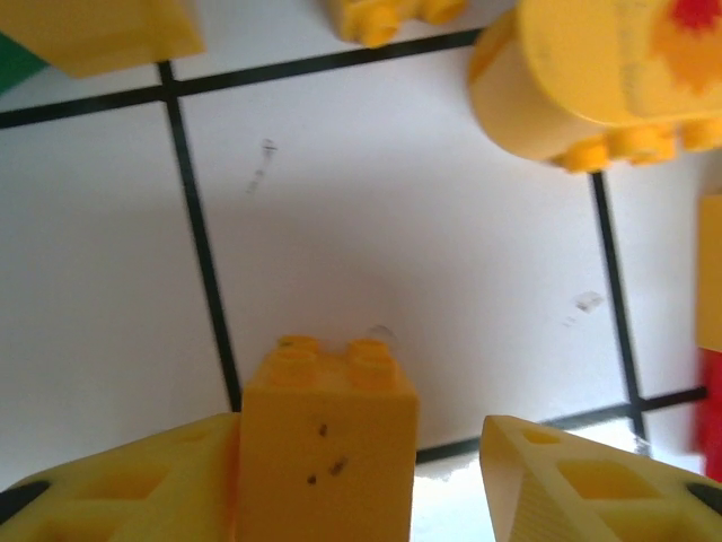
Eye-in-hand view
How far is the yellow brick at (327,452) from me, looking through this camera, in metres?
Depth: 0.077 metres.
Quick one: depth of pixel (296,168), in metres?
Around 0.108 metres.
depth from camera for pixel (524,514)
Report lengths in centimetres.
Close to 7.2 centimetres.
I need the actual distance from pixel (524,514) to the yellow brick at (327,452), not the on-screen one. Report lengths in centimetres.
My estimate is 3.4 centimetres.
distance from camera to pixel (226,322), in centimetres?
Approximately 10.8 centimetres.
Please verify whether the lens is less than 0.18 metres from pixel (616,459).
Yes.
